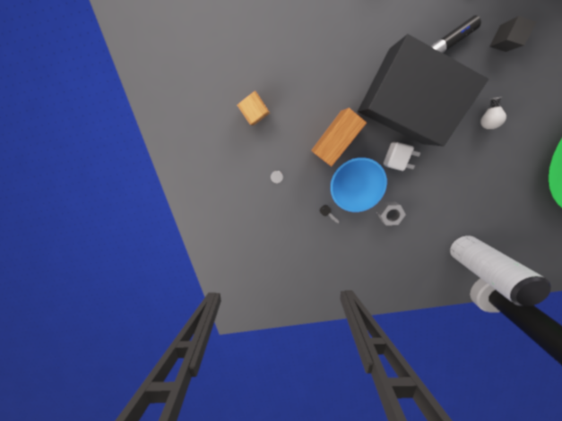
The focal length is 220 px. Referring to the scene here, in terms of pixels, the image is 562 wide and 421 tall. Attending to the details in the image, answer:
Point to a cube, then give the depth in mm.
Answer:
(253, 108), 329 mm

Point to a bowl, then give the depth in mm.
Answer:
(358, 184), 396 mm

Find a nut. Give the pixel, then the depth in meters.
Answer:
(394, 217), 0.410 meters

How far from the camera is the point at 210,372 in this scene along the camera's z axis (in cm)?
165.8

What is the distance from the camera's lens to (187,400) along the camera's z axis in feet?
5.854

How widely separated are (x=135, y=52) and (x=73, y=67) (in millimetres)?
1041

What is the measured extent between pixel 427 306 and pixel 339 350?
1.308 m

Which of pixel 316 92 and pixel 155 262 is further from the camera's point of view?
pixel 155 262

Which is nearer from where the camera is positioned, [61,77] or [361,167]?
[361,167]

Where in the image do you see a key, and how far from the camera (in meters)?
(327, 212), 0.416 meters

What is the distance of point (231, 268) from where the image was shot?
47.0 centimetres

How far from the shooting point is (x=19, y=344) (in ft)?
5.287

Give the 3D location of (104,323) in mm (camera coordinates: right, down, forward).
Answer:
(-1218, 783, 1518)

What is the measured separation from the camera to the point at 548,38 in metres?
0.316

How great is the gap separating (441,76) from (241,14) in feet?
0.967

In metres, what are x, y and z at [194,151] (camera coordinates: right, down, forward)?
(-0.154, -0.105, 0.387)

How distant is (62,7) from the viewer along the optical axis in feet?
2.974

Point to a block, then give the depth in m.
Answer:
(338, 136), 0.323 m

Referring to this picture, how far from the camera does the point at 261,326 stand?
1.724ft

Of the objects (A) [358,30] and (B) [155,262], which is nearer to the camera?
(A) [358,30]

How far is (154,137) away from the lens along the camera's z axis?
1.250ft

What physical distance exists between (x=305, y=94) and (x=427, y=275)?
0.438 metres

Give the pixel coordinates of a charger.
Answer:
[400, 156]
